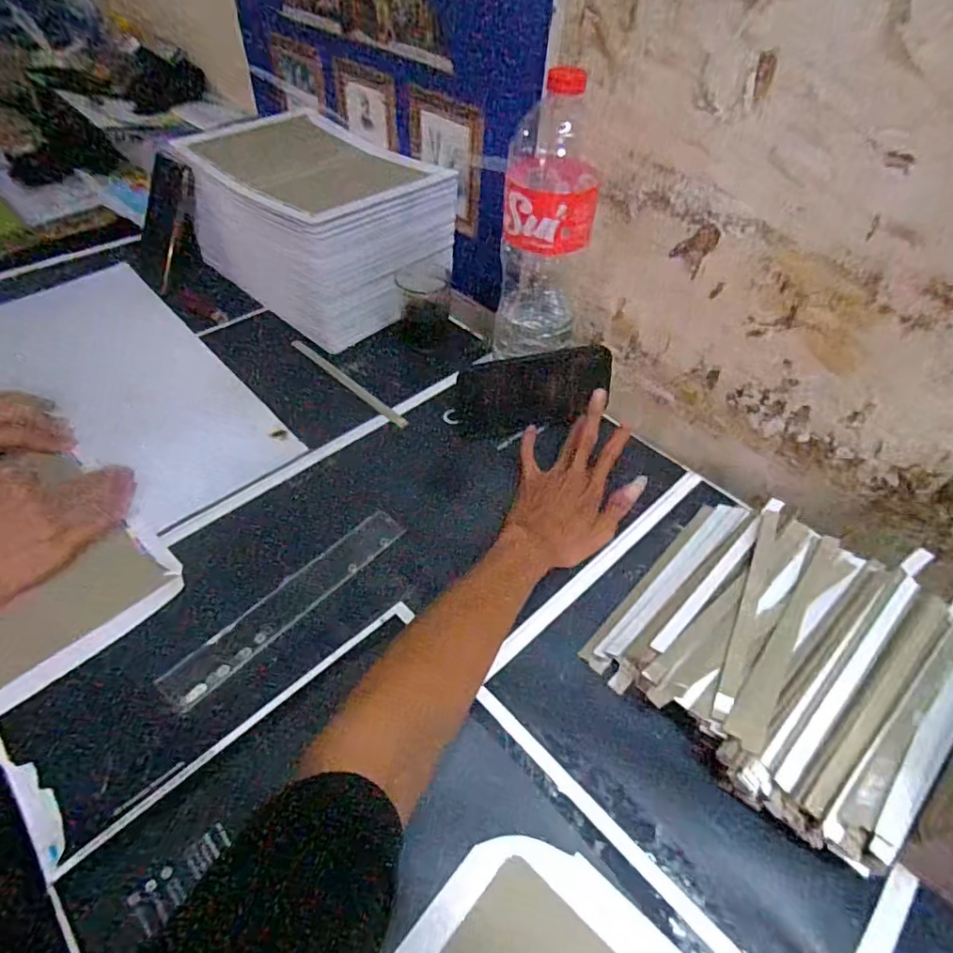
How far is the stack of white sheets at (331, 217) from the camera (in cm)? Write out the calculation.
Edges: (194, 228), (454, 228)
Real span ≈ 34.3 cm
Span in pixels = 454 - 194 = 260 px
Focal length ≈ 560 px
Depth = focal length * real span / span in pixels = 560 * 34.3 / 260 = 73.9 cm
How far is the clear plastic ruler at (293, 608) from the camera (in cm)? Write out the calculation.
Edges: (165, 701), (395, 520)
Real span ≈ 24.9 cm
Span in pixels = sqrt((395 - 165)^2 + (701 - 520)^2) = 293 px
Depth = focal length * real span / span in pixels = 560 * 24.9 / 293 = 47.6 cm
